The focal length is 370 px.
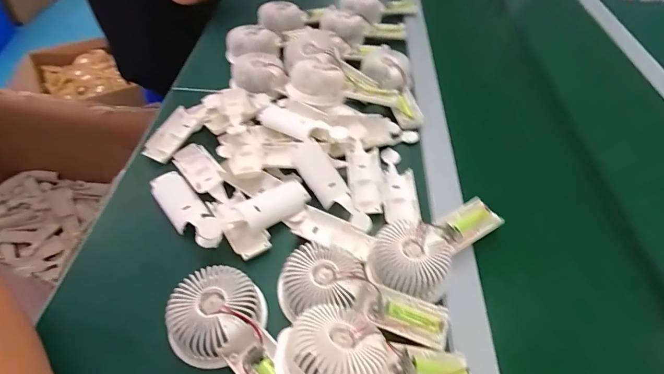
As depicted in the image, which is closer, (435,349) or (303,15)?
(435,349)

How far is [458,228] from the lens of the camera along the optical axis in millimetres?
421

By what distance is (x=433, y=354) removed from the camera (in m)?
0.33

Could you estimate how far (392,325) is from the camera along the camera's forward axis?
1.124ft

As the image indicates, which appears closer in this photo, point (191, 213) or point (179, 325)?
point (179, 325)

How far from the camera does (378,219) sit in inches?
17.43

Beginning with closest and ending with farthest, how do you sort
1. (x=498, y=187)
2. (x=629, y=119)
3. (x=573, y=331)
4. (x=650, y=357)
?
(x=650, y=357), (x=573, y=331), (x=498, y=187), (x=629, y=119)

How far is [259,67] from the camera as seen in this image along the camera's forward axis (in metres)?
0.58

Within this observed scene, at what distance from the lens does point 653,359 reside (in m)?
0.42

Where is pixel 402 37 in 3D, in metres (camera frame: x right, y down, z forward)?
(0.135, -0.285, 0.703)

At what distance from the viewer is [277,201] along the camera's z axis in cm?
43.1

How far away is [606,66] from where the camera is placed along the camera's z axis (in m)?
0.92

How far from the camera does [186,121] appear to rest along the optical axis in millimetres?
528

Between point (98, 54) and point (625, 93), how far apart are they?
76.14 inches

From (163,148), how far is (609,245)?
1.975 feet

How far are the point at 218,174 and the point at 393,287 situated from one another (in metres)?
0.25

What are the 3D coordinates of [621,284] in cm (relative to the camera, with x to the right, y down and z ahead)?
(36.1, 12.2, 46.0)

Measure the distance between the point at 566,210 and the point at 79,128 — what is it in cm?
105.8

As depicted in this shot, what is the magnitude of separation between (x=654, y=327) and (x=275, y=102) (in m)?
0.57

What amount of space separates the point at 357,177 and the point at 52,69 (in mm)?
1760

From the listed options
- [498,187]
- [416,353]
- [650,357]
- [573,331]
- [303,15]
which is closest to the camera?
[416,353]

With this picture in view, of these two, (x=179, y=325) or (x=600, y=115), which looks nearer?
(x=179, y=325)

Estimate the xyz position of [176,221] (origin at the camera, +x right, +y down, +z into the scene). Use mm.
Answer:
(-177, 39, 418)
